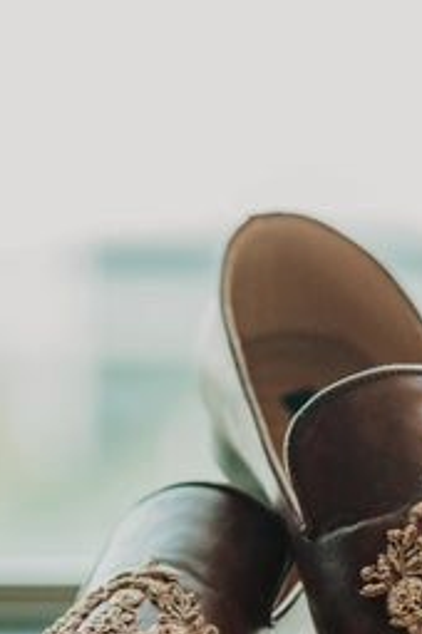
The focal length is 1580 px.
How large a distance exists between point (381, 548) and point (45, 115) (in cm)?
58

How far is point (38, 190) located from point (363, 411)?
51 centimetres

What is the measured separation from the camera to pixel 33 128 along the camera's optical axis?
1191mm

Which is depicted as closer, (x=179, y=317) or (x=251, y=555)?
(x=251, y=555)

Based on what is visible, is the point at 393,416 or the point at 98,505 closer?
the point at 393,416

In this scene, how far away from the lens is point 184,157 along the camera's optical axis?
118 cm

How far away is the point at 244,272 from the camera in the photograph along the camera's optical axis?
93 cm

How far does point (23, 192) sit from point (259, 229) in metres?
0.31

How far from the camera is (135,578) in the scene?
77cm

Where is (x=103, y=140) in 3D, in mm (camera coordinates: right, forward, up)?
(-81, 1190, 133)

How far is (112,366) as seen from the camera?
4.05ft

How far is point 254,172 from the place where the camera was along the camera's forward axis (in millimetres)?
1178

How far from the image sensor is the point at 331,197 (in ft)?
3.84

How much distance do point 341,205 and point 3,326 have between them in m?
0.28

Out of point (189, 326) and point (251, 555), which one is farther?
point (189, 326)

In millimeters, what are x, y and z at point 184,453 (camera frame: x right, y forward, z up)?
(-20, 1222, -104)

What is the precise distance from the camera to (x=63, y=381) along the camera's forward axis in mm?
1239

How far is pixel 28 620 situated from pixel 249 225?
0.37m

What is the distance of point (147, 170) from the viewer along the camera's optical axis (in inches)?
46.8

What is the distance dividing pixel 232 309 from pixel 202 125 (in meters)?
0.29

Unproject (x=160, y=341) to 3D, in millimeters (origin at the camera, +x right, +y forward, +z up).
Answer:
(-39, 1217, -19)
